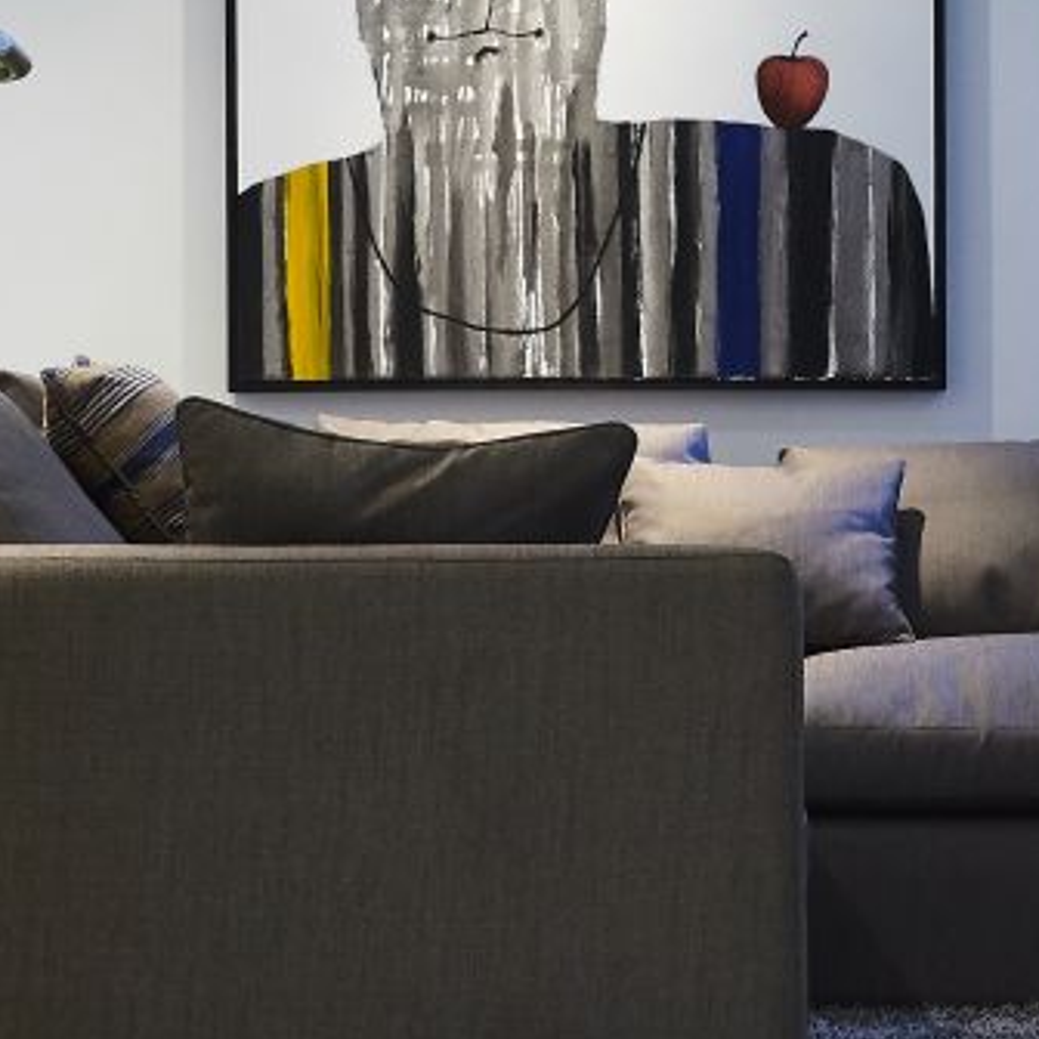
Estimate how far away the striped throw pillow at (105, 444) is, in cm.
495.7
